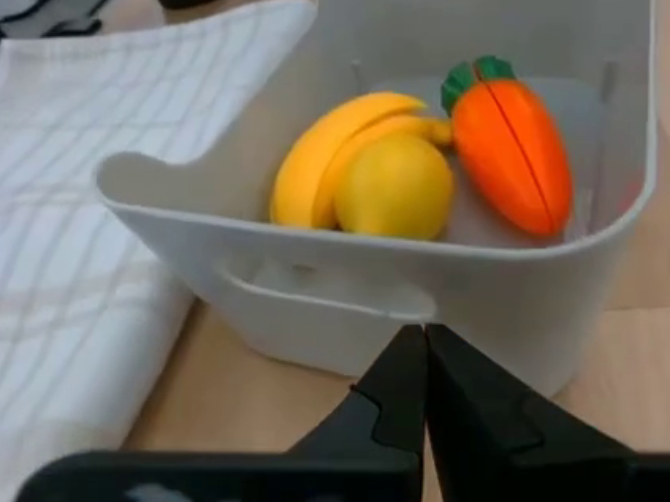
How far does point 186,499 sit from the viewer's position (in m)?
0.035

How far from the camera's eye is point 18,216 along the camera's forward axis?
249 millimetres

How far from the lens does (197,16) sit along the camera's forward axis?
41.7 centimetres

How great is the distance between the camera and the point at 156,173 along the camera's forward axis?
15.9cm

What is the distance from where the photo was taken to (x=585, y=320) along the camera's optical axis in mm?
117

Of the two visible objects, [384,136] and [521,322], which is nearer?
[521,322]

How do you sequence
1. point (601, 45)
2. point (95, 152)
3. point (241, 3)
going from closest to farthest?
point (601, 45)
point (95, 152)
point (241, 3)

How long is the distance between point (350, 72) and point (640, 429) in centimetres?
20.9

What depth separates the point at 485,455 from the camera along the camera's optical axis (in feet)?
0.203

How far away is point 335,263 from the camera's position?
0.374ft

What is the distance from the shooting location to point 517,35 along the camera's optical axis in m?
0.237

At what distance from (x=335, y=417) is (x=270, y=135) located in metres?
0.163

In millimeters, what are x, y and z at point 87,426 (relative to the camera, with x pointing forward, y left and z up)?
(152, 71, -51)

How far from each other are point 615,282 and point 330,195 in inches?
4.16

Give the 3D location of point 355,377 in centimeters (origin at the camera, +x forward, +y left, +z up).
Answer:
(16.9, -0.7, -4.2)

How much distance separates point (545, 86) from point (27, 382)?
25.0 centimetres

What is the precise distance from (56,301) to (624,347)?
0.670 feet

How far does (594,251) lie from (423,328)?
0.115 feet

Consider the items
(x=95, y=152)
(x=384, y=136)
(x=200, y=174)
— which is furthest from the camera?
(x=95, y=152)

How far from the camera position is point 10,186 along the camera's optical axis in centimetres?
26.9

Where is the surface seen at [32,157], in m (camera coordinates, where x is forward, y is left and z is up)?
(0.283, 0.161, 0.050)

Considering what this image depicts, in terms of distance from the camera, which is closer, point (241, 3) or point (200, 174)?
point (200, 174)

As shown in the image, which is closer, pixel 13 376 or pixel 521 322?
pixel 521 322
